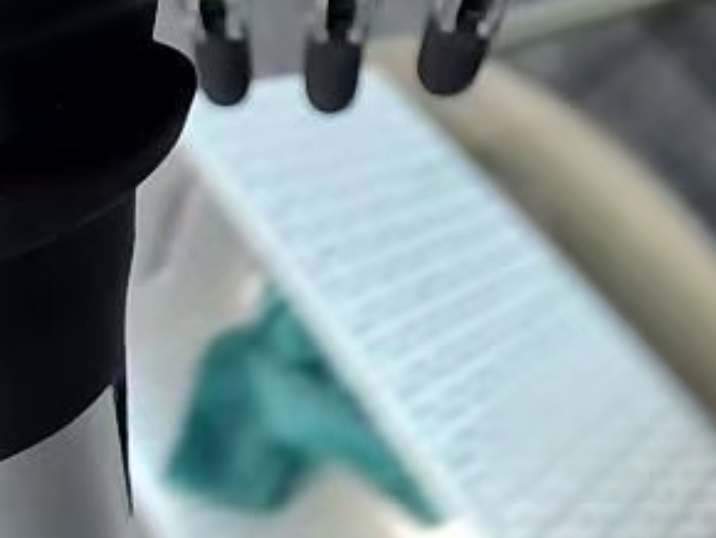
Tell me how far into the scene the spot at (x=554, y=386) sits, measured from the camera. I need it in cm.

32.9 cm.

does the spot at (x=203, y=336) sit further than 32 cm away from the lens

Yes.

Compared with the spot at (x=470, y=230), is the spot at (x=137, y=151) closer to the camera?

Yes.

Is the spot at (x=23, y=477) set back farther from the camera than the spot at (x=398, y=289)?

No.

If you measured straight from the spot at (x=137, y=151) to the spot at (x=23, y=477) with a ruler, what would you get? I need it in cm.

3.4 cm.

